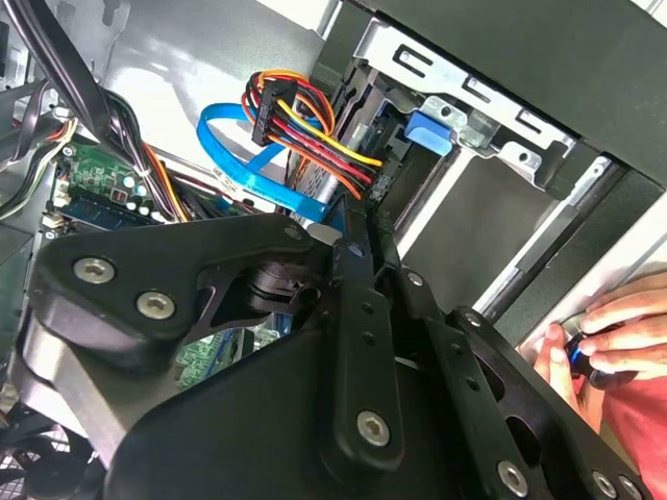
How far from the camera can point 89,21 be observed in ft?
0.677

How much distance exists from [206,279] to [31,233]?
314mm

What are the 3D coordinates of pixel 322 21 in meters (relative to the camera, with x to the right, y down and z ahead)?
(-0.003, -0.065, 0.118)

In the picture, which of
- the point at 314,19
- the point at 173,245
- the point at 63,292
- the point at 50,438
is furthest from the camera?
the point at 50,438

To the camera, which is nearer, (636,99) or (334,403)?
(334,403)

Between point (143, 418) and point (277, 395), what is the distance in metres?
0.022

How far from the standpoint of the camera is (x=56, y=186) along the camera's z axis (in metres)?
0.291

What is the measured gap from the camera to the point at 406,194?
0.541 feet

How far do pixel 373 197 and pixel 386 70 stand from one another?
0.048 meters

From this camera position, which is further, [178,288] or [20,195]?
[20,195]

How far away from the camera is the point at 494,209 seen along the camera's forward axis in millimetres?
218

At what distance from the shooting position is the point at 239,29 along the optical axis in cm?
26.6

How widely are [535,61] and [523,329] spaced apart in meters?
0.108

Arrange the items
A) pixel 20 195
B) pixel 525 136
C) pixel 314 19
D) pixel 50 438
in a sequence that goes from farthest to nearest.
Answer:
pixel 50 438, pixel 20 195, pixel 525 136, pixel 314 19

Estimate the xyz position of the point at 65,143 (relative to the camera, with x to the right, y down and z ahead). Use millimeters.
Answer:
(-176, -69, 270)

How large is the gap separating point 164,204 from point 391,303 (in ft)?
0.591

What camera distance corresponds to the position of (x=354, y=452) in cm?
6.1

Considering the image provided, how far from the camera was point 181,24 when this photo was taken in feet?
0.859

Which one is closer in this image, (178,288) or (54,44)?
(178,288)

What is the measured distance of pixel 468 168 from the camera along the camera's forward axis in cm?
26.9

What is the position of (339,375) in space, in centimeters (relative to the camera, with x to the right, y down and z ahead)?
(0.1, 2.3, 7.3)

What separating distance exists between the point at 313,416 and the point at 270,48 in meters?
0.261

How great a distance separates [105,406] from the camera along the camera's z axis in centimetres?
6.5
